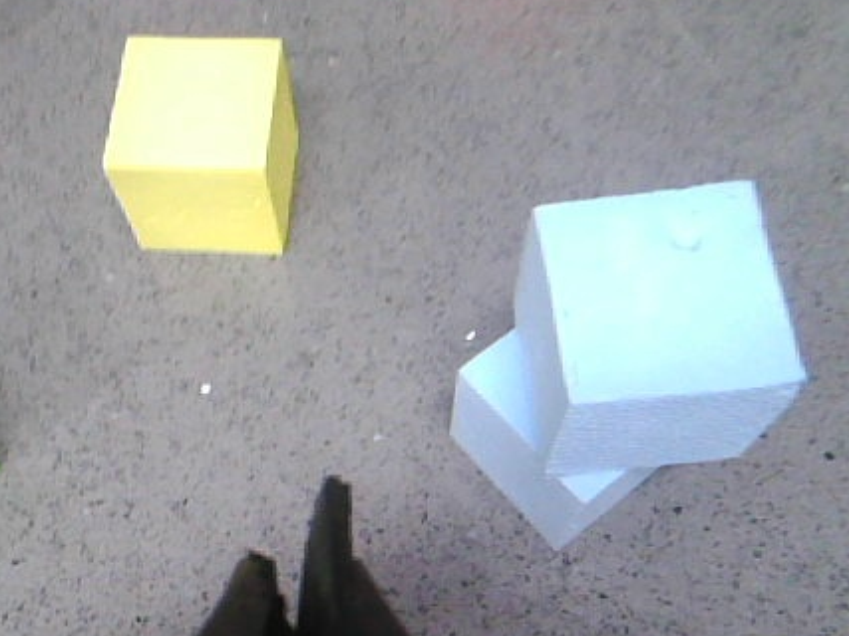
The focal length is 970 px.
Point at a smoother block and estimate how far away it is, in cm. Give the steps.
Position in the image: (201, 138)
Edges: (197, 249), (205, 38)
Span in the image = sqrt((205 - 197)^2 + (249 - 38)^2) = 211 px
True span: about 8.2 cm
Depth = focal length * true span / span in the image = 970 * 8.2 / 211 = 37.7 cm
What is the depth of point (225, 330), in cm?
40.0
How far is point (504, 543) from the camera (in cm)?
35.7
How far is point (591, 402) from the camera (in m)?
0.249
